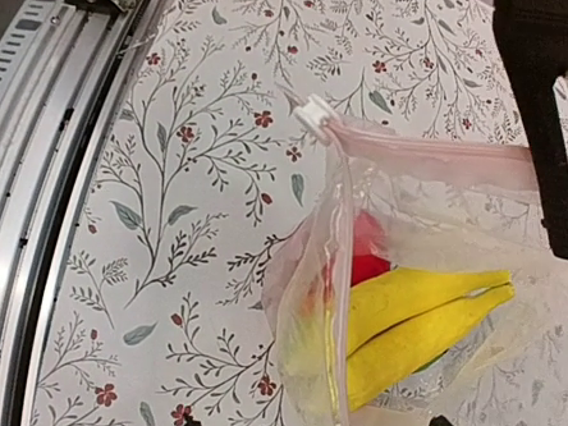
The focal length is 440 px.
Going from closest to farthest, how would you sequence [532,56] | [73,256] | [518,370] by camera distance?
[532,56]
[73,256]
[518,370]

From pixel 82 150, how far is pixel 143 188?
70 mm

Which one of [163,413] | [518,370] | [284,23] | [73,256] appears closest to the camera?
[163,413]

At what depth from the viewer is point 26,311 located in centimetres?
31.0

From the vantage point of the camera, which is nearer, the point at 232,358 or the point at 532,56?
the point at 532,56

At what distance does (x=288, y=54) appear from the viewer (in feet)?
1.477

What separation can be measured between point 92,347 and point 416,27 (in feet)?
1.712

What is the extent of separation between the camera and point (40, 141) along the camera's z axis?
1.159 feet

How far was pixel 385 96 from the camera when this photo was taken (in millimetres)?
466

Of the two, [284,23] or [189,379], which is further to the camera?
[284,23]

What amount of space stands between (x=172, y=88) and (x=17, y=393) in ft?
1.009

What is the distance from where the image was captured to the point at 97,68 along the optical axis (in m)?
0.391

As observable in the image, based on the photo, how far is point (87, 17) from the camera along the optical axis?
0.405 m

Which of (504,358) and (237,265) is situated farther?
(504,358)

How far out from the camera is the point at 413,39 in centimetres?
51.2

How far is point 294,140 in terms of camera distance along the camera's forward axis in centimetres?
41.8

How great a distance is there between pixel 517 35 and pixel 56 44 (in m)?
0.438

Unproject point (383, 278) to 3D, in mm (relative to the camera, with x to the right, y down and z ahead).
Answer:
(65, 43, 279)

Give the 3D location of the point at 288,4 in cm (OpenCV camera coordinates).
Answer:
(0.3, -24.6, 47.6)

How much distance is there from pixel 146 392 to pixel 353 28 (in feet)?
1.463

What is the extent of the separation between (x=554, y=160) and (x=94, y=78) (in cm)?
40.3

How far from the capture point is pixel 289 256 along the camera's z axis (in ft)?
1.248

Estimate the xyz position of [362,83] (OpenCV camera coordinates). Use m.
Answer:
(0.086, -0.143, 0.464)
